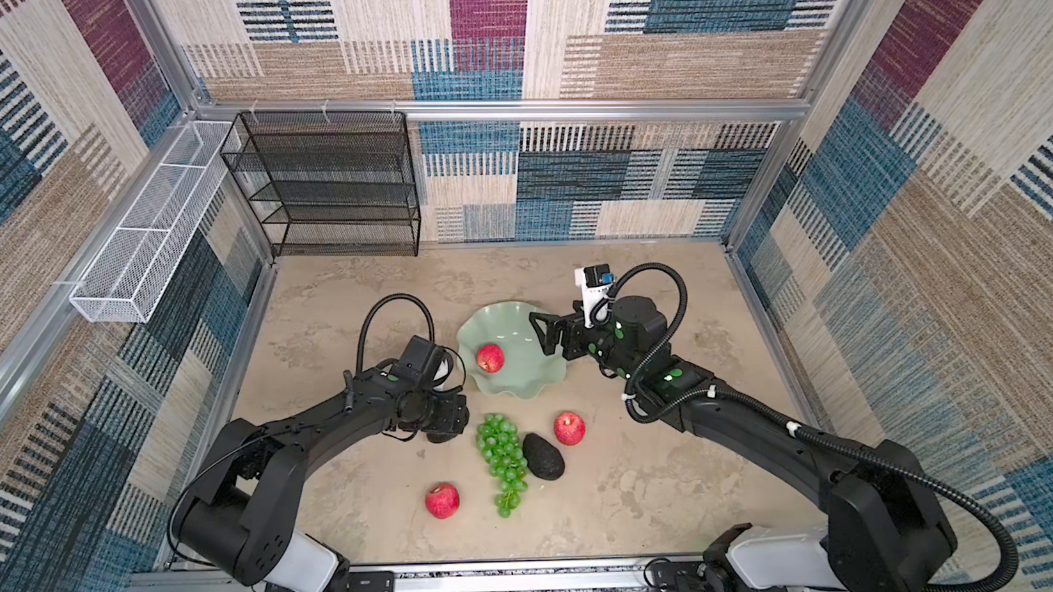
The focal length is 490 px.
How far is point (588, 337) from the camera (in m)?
0.731
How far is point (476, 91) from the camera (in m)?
0.960
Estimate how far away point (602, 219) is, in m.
1.236
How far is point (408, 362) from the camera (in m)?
0.730
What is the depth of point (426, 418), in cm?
77.7
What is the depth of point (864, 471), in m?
0.462
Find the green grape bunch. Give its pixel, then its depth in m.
(499, 443), 0.868 m
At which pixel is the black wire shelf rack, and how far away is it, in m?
(319, 183), 1.125 m
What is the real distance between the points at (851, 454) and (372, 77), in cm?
92.1
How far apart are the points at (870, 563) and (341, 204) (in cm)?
110.6
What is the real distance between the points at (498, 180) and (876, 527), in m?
0.903
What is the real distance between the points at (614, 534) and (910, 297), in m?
0.596
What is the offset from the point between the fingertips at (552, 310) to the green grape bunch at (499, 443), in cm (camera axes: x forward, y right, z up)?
3.8, -9.0, -23.9
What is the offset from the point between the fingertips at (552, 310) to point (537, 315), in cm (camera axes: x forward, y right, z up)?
-5.1, -3.2, -0.7
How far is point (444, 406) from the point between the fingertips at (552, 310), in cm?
24.4
